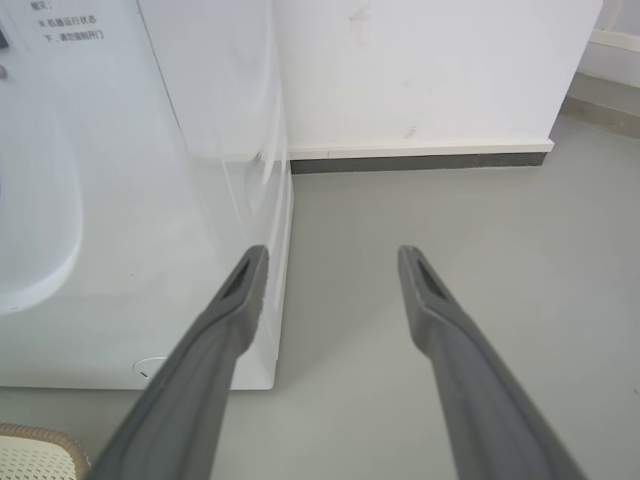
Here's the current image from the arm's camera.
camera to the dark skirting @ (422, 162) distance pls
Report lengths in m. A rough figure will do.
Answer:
0.86 meters.
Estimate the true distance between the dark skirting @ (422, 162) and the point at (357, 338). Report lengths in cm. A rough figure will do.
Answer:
Roughly 53 centimeters in a straight line.
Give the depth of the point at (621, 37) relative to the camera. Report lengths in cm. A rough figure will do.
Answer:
99 centimeters from the camera.
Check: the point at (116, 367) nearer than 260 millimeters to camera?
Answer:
No.
